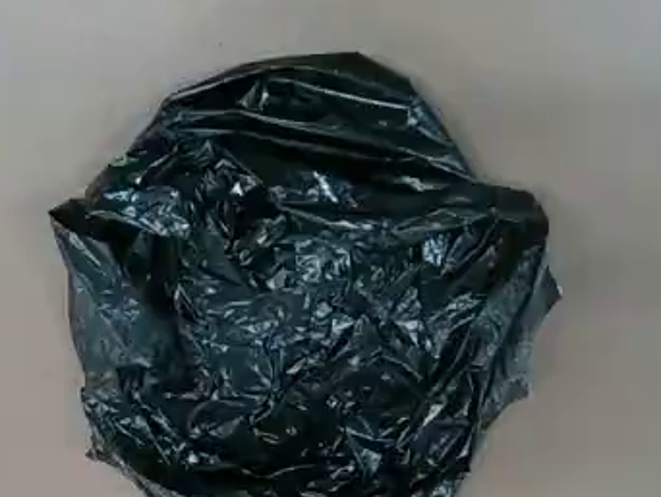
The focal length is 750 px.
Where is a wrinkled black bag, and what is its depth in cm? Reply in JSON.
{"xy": [310, 304], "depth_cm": 54.4}
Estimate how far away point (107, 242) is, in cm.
47.8
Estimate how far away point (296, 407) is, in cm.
57.4
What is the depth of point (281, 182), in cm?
47.4
